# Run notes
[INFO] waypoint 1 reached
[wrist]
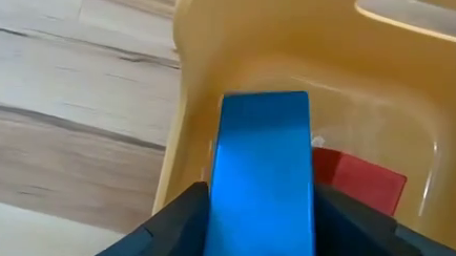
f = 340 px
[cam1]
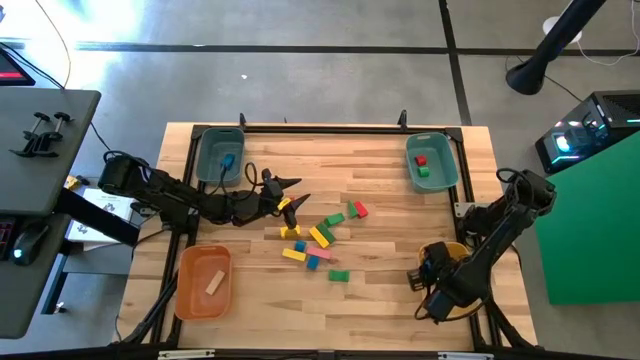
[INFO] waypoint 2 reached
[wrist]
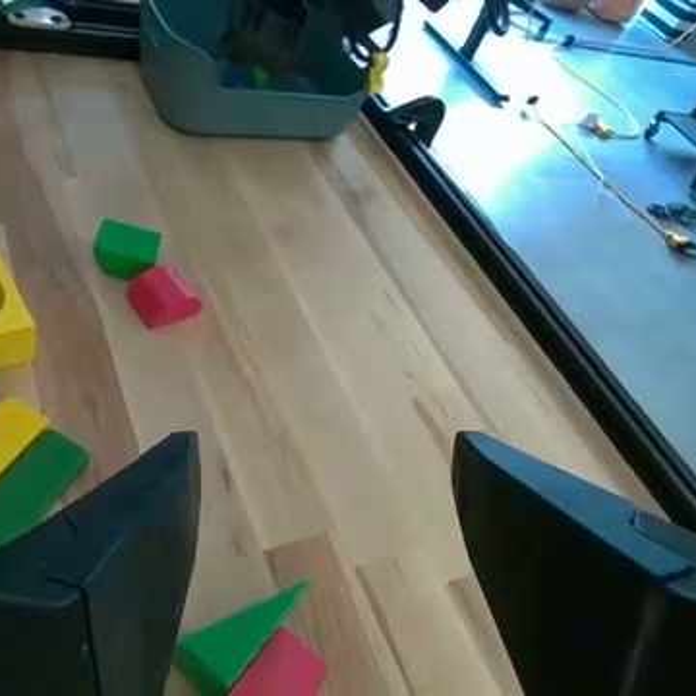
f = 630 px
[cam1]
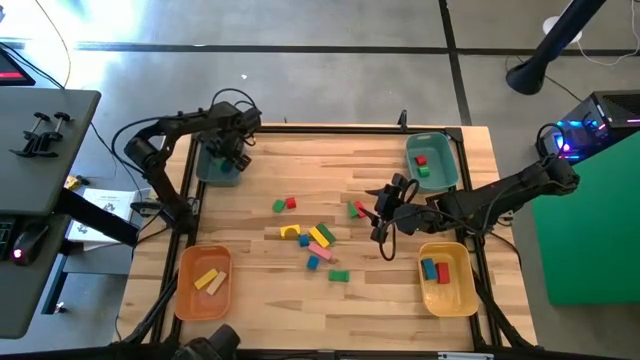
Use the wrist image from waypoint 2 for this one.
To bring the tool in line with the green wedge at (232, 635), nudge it left.
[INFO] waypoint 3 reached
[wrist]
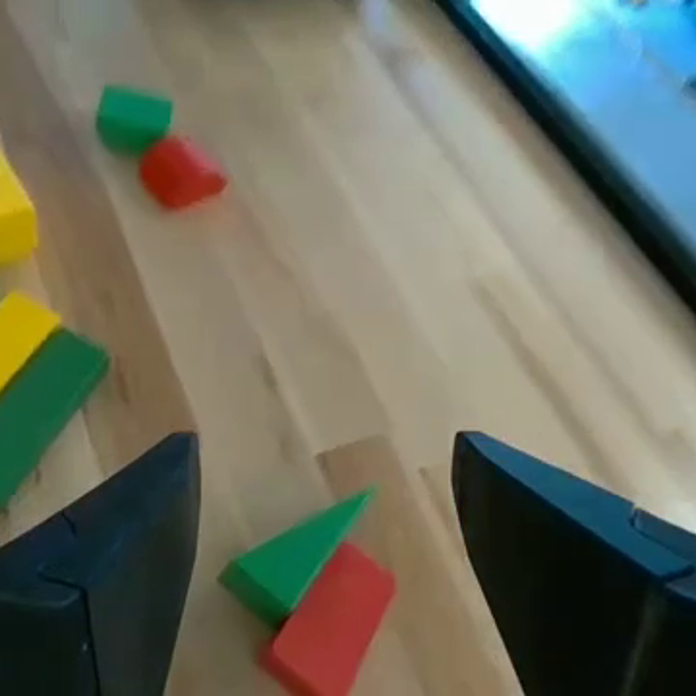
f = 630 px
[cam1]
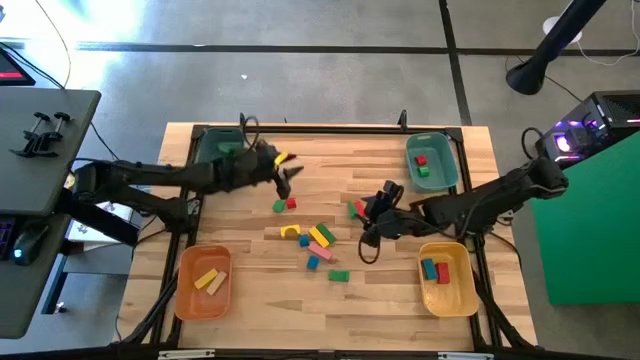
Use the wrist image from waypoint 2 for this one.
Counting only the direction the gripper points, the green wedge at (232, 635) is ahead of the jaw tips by 0.101m.
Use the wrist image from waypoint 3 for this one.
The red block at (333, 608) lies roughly 0.136m from the fingertips.
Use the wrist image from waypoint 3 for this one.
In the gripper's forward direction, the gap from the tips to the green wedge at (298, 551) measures 0.086m.
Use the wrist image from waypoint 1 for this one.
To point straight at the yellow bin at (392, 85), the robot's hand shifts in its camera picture up.
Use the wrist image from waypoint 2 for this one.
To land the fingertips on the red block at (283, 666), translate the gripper 0.007m to the left, 0.165m down and 0.107m forward.
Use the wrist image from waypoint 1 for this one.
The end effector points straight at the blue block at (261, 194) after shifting 0.002m to the left and 0.009m up.
